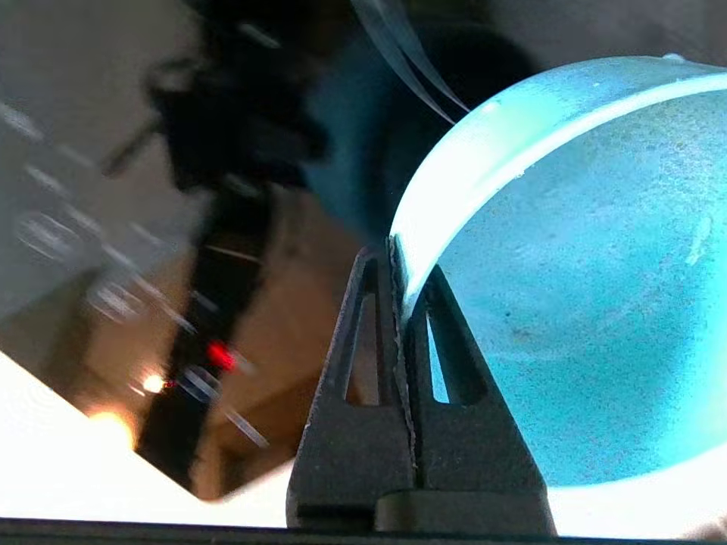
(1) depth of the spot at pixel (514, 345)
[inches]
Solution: Its depth is about 7.3 inches.
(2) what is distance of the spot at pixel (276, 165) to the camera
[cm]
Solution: 15.6 centimeters or so.
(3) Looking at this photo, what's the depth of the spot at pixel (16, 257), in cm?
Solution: About 14.8 centimeters from the camera.
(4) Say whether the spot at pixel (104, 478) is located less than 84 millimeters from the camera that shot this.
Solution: no
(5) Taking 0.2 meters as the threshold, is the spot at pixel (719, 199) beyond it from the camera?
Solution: no
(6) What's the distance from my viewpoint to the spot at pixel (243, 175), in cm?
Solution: 15.5 centimeters or so.
